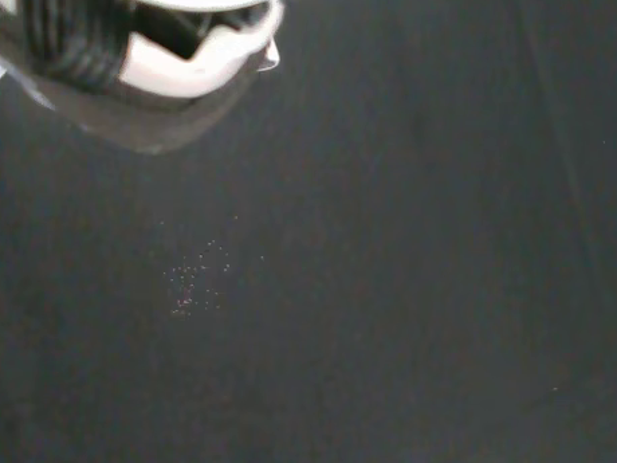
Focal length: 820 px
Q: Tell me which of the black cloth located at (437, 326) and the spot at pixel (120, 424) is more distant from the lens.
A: the black cloth located at (437, 326)
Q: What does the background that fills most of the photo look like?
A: It is a plain, dark grey or nearly black surface with a few faint creases or lines.
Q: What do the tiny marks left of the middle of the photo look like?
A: They look like a loose cluster of tiny pale specks.
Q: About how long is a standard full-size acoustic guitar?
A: A full-size acoustic guitar is about one metre long.
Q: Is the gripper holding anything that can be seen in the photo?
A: No held object can be made out; only part of a black and white device shows at the top left.
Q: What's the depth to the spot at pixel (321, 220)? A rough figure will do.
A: around 436mm
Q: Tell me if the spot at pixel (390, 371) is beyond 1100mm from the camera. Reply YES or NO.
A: NO
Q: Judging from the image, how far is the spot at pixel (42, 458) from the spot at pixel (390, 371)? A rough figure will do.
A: around 195mm
